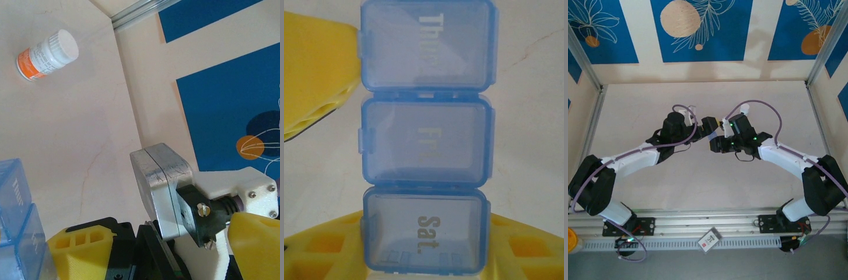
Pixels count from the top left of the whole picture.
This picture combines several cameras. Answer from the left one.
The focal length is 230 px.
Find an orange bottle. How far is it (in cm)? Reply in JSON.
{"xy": [46, 55], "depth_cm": 29.6}
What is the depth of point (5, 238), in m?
0.102
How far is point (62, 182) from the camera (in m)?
0.344
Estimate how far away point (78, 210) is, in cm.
36.1
